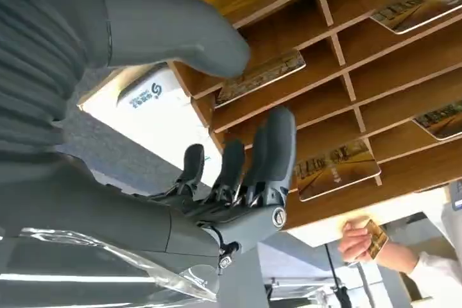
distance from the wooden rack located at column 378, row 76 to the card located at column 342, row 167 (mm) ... 64
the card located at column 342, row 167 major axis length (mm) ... 50
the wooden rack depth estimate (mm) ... 181
